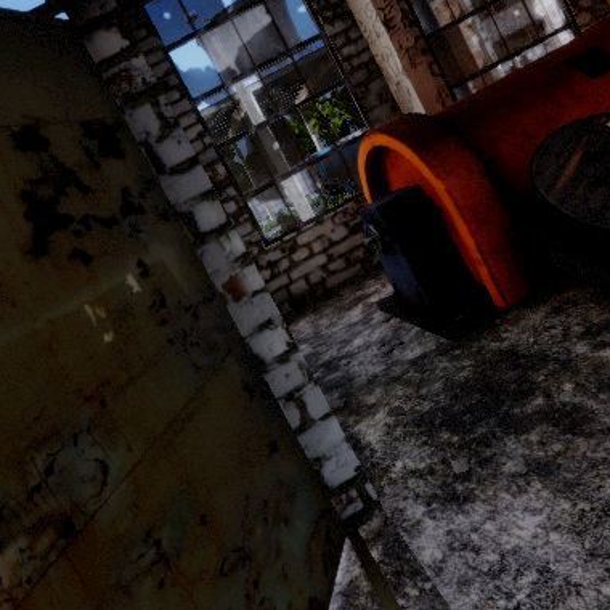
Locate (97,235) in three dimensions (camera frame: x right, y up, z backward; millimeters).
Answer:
(-1071, 361, -2490)

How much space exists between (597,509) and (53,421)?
2.84m

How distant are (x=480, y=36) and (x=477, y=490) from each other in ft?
101

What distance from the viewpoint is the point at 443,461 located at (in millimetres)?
4121

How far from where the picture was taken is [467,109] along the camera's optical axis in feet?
19.9

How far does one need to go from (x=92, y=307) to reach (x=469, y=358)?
3.98 meters

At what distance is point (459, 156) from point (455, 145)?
0.14m

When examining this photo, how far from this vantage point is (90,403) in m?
2.13

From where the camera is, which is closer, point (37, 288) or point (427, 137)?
point (37, 288)

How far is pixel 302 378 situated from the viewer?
3.57 metres

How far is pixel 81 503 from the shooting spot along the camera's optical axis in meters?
1.95

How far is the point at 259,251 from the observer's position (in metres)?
9.67

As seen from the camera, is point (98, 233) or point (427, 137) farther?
point (427, 137)

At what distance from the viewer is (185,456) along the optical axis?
256 cm

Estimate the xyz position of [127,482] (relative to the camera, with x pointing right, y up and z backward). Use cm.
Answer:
(-76, -75, -218)

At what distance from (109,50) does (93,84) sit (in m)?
0.28

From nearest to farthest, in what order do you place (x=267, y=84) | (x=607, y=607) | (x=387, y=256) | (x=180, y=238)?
(x=607, y=607) < (x=180, y=238) < (x=387, y=256) < (x=267, y=84)

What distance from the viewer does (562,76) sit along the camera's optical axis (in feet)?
19.7

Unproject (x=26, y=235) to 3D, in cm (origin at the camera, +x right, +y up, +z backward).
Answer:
(-123, 31, -209)

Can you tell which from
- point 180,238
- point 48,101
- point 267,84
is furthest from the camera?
point 267,84

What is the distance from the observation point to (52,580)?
1.76 m

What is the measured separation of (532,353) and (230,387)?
3.04m

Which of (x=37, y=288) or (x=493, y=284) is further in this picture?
(x=493, y=284)
